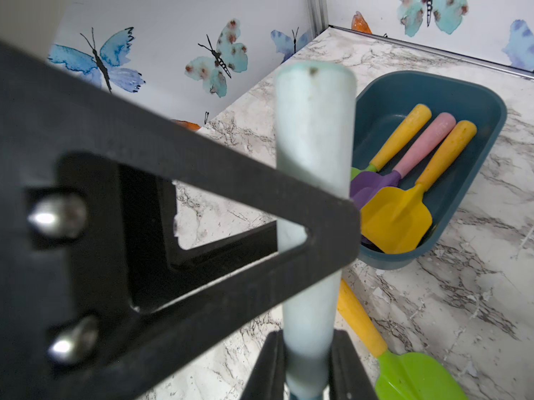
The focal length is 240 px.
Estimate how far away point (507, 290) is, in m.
0.23
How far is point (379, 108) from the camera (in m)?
0.34
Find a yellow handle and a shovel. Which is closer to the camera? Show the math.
Yellow handle: at (418, 116), depth ≈ 31.8 cm
Shovel: at (395, 215), depth ≈ 27.7 cm
Comparison: 27.7 < 31.8
Closer to the camera: shovel
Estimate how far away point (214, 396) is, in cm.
24.7
